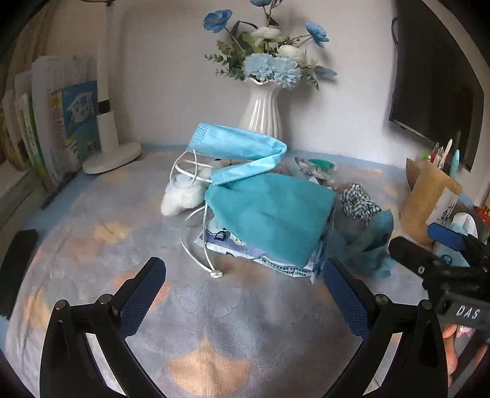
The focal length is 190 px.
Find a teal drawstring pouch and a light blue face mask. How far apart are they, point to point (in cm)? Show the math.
Teal drawstring pouch: at (269, 214), depth ≈ 16.7 cm
Light blue face mask: at (235, 150), depth ≈ 17.7 cm
Gap in the image plane ≈ 6.9 cm
Depth gap = 17.7 - 16.7 = 1.0 cm
Straight-line distance = sqrt(gap in the image plane^2 + depth gap^2) = sqrt(6.9^2 + 1.0^2) = 7.0 cm
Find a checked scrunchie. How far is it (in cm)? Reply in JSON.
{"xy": [358, 202], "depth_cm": 22.2}
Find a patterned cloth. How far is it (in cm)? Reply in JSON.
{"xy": [214, 321], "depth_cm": 12.6}
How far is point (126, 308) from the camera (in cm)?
5.8
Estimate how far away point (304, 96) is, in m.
0.400
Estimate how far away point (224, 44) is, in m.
0.278
